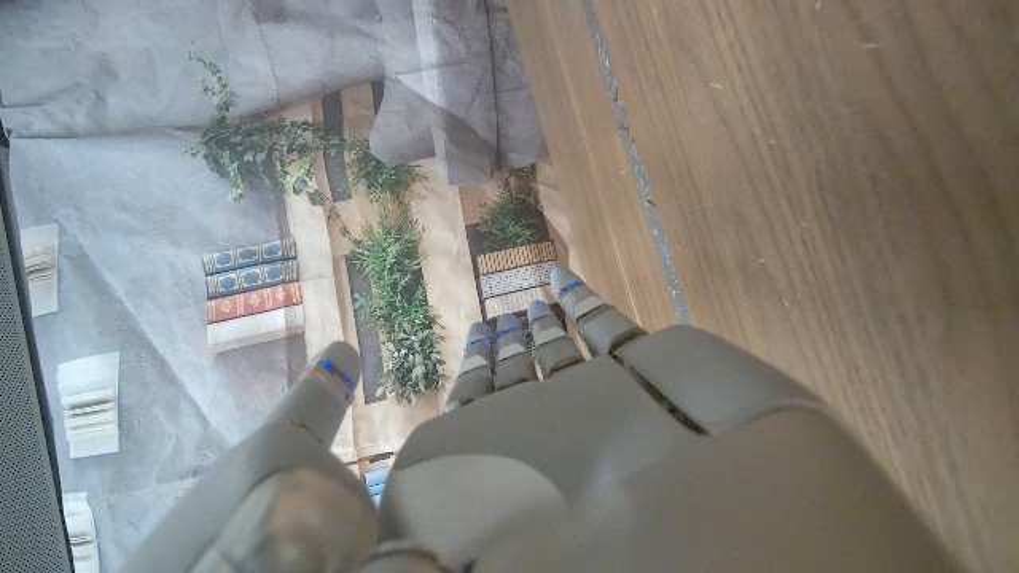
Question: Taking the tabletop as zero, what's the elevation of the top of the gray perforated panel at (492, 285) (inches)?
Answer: 5.7

